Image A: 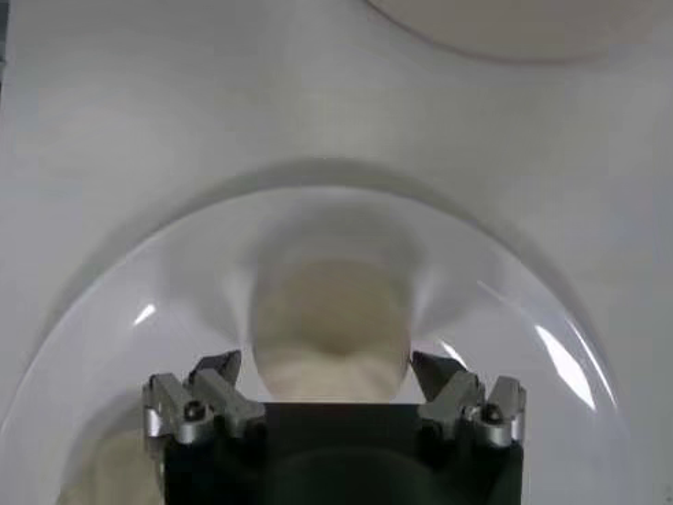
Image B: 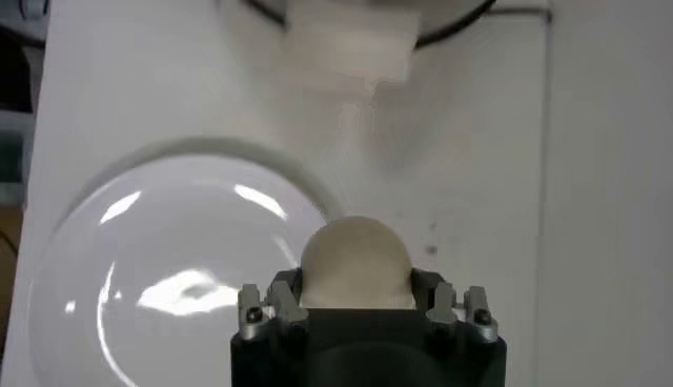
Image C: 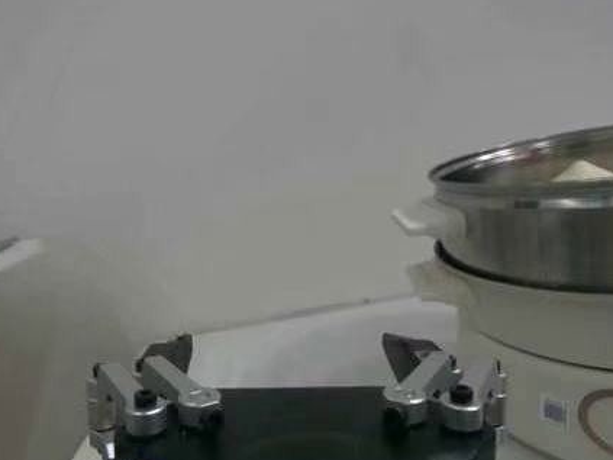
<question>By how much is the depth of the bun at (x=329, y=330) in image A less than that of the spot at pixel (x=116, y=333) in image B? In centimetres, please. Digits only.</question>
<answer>13.4</answer>
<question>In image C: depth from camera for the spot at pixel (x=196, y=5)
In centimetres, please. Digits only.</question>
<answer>66.0</answer>
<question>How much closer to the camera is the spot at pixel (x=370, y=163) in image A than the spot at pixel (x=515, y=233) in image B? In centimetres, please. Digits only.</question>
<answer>18.0</answer>
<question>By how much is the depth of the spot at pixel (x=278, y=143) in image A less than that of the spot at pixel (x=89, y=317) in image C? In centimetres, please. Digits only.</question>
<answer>48.4</answer>
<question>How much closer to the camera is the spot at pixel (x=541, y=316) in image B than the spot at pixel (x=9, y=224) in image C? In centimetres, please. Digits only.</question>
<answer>26.9</answer>
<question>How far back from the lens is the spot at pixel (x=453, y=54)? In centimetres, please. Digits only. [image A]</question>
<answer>27.5</answer>
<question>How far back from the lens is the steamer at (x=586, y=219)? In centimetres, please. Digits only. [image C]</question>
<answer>30.4</answer>
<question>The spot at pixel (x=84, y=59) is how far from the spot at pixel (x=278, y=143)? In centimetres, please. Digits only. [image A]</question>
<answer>12.5</answer>
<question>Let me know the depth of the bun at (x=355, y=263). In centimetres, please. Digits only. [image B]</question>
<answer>21.3</answer>
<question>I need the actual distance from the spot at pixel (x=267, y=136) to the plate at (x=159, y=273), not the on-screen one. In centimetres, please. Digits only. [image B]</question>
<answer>19.1</answer>
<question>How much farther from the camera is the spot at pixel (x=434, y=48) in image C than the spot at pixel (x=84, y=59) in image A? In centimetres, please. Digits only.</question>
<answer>42.9</answer>
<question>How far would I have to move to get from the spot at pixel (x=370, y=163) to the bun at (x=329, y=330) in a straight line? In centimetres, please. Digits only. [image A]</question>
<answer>10.0</answer>
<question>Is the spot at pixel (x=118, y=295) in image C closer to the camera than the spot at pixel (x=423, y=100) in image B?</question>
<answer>no</answer>
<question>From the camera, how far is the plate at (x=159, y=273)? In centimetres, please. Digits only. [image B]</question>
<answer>36.9</answer>
